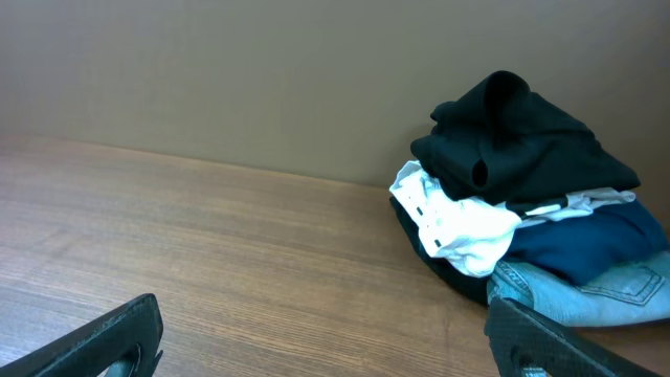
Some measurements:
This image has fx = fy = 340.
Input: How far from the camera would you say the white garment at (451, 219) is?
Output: About 380 millimetres
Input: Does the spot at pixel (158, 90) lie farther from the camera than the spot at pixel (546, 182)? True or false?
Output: True
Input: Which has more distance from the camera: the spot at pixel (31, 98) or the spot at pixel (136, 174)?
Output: The spot at pixel (31, 98)
